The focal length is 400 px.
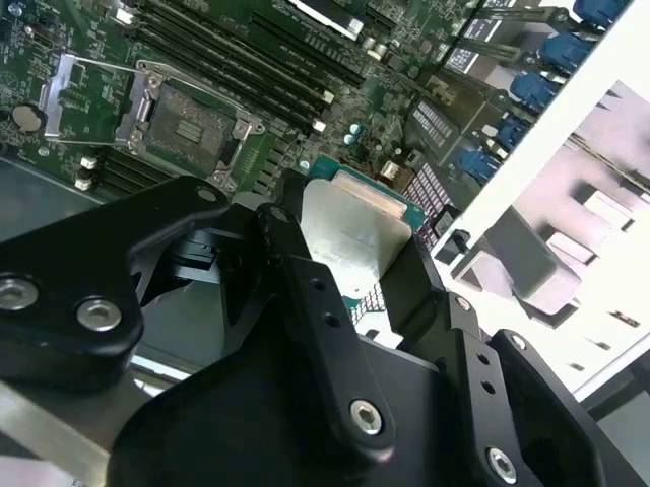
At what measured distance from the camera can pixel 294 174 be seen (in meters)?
0.14

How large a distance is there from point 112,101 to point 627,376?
2.10 meters

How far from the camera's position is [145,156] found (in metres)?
0.33

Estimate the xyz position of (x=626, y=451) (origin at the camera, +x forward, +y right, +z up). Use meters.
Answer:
(1.649, 1.254, -0.873)

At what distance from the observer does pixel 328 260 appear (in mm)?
148

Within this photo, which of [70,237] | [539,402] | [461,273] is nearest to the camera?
[70,237]

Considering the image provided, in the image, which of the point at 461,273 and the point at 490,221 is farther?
the point at 461,273

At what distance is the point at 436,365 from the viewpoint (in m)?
0.10

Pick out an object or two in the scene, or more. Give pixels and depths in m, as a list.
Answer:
- black-framed motherboard socket (188, 126): 0.316 m
- cpu (354, 236): 0.144 m

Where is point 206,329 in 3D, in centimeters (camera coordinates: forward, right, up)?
(29.0, -8.4, -6.3)

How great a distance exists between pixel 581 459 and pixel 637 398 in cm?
211.2

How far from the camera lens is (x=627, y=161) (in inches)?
13.49

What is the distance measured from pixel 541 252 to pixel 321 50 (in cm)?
20.5

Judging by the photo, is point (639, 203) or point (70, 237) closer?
point (70, 237)

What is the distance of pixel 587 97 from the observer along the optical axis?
0.16m

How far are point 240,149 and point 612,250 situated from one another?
0.36 meters

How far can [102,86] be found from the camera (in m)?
0.30

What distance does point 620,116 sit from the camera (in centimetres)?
32.4
